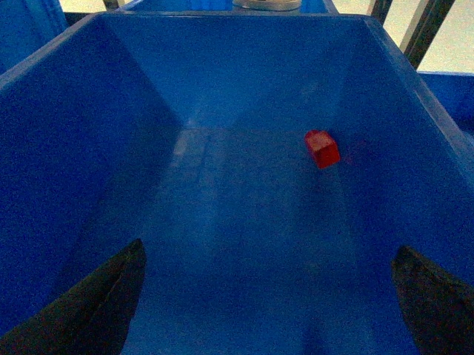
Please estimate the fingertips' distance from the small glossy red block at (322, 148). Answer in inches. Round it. I estimate 13 inches.
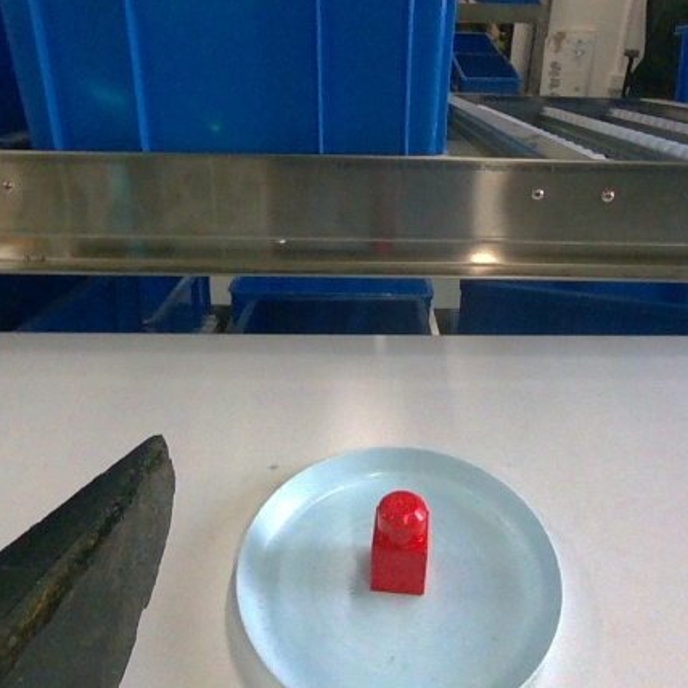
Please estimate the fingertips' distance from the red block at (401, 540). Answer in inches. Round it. I estimate 10 inches.
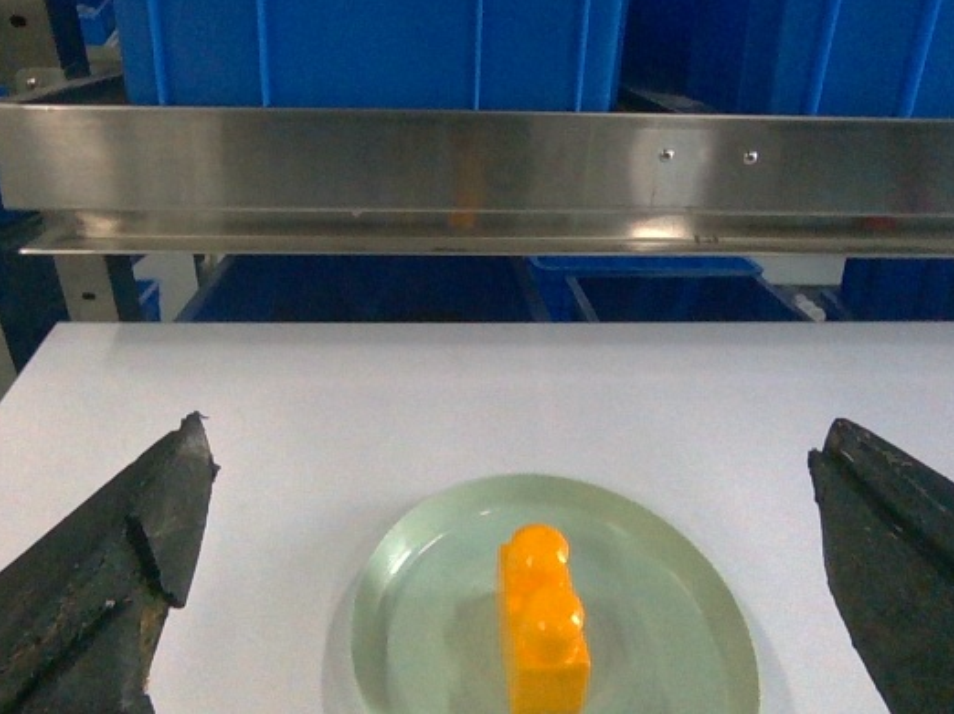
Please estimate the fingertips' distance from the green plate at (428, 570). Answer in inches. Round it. I estimate 12 inches.
